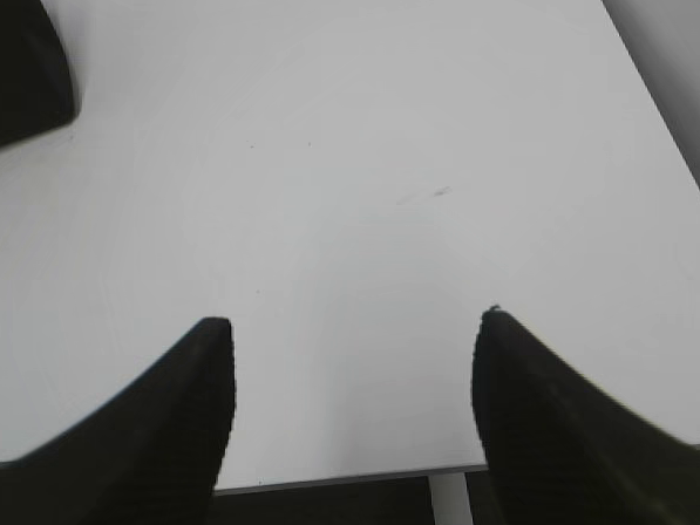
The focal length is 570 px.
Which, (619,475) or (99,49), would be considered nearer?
(619,475)

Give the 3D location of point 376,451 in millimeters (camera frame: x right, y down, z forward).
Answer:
(12, 85, 264)

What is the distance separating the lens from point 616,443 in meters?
0.074

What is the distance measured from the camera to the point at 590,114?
35.0 centimetres

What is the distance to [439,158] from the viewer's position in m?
0.340

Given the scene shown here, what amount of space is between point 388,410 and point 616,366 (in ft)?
0.362

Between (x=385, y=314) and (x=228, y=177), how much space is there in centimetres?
12.8

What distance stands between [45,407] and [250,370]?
9.8cm

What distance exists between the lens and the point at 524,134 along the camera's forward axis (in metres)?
0.346

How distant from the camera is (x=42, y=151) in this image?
0.360 meters

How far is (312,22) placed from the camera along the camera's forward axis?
404 millimetres

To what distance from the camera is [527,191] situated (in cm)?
32.5

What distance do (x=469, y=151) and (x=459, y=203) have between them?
38mm

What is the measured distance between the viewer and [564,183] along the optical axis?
32.7 cm

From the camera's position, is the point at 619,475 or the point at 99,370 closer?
the point at 619,475

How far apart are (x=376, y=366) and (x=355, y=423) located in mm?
29

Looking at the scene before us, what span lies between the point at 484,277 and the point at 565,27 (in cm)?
20.4

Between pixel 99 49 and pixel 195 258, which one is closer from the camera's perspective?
pixel 195 258

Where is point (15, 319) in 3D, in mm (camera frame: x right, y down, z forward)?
(-174, 29, 307)

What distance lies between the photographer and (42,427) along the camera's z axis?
0.915 ft

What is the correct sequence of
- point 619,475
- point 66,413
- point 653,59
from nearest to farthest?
point 619,475
point 66,413
point 653,59

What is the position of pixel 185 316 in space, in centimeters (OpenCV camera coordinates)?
(-8.5, 2.8, 30.1)

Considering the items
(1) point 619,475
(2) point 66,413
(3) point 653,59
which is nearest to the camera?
(1) point 619,475
